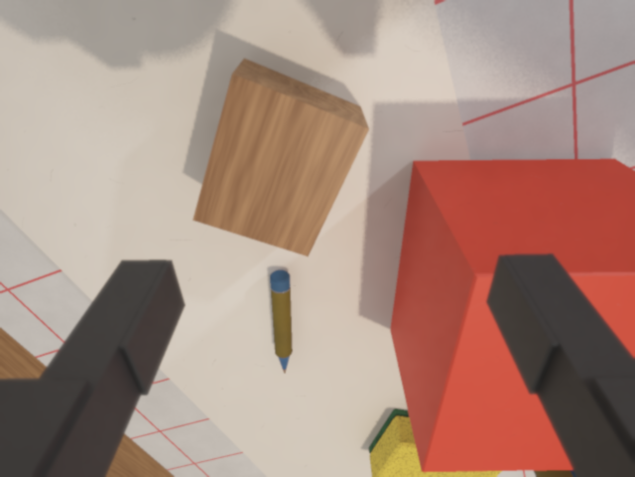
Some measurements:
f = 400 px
[request] Which way should the end effector shift to line up with the block seen at x=278, y=158, left or right?
[reply] left
[request] I need to center on the marker seen at x=282, y=315. Shift left or right?
[reply] left
[request] After a 18 millimetres push forward along its pointing axis, is the end effector still shy of the box seen at x=452, y=282?
[reply] yes
[request] How far across, left or right, is the box seen at x=452, y=282 from the jaws in mm? Don't use digits.
[reply] forty-seven millimetres to the right
[request] How close are the fingertips to pixel x=301, y=318, distance-wise in mm? Don't use digits.
[reply] one hundred eighty-one millimetres
